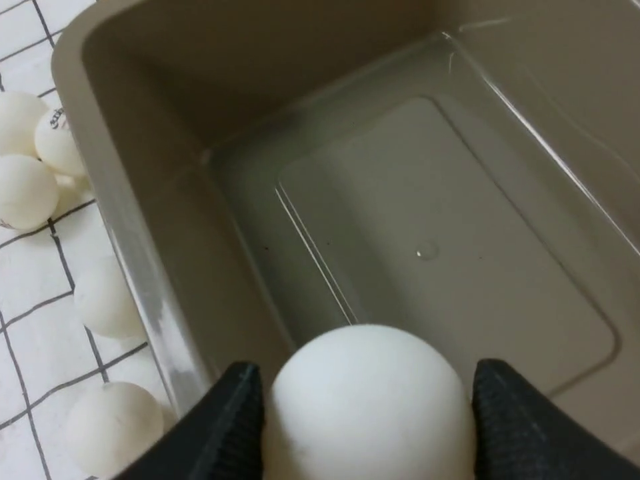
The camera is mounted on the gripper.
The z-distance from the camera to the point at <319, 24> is 32.2 cm.
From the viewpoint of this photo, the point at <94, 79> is 26.9 cm away.
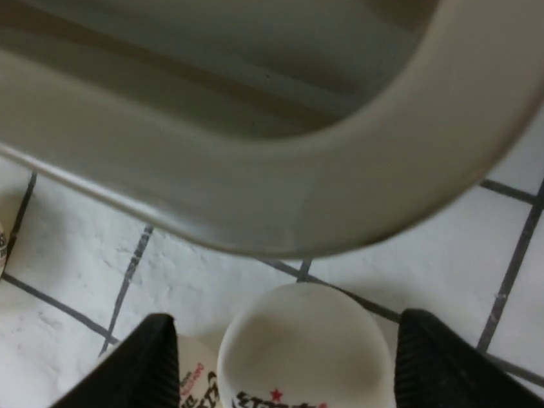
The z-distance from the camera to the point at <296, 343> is 12.1 cm.
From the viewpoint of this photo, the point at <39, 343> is 18.1 cm away.
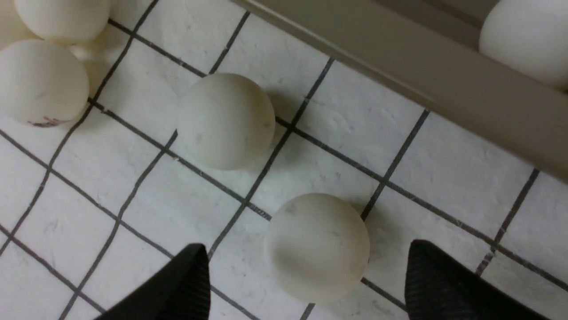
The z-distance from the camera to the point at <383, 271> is 16.4 cm.
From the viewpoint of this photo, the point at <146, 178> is 19.1 cm away.
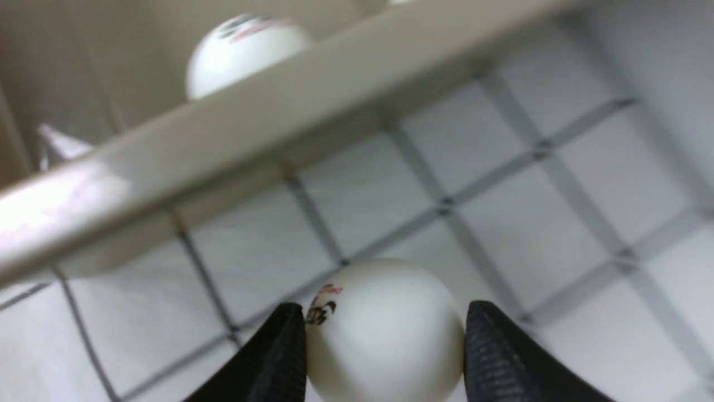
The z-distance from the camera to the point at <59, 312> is 15.8 cm.
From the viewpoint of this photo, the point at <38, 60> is 18.0 cm away.
